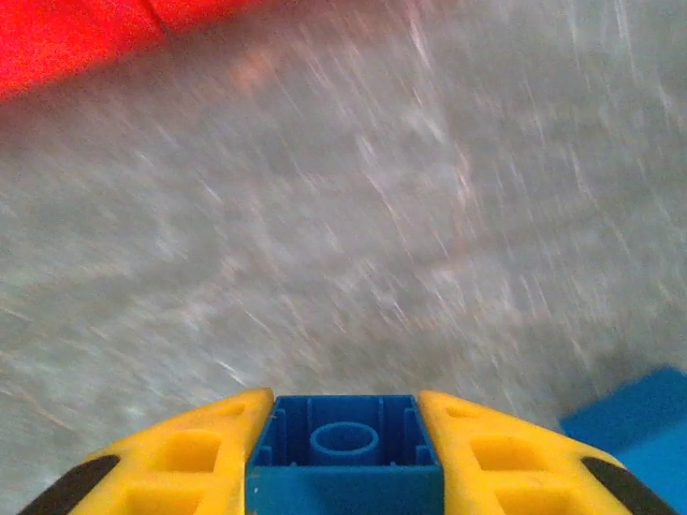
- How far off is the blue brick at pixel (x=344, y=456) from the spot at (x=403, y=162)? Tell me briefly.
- The distance is about 10.3 centimeters.
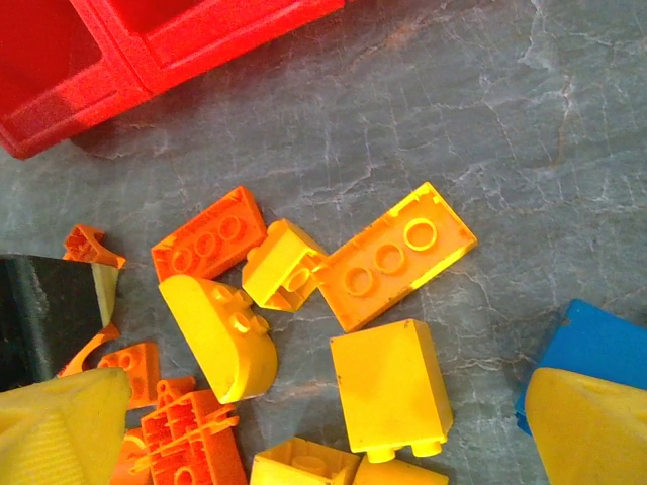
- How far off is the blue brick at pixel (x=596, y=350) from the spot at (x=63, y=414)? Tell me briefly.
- The distance is about 13.2 centimeters.
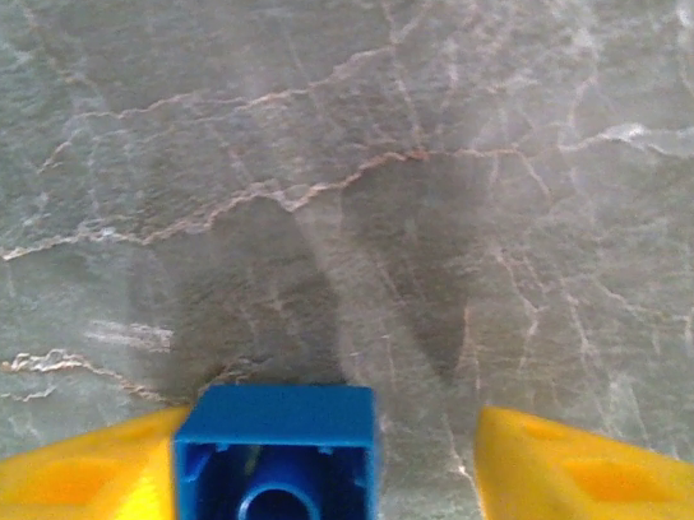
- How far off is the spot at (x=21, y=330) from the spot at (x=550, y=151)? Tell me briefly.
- The distance is about 10.9 centimeters.
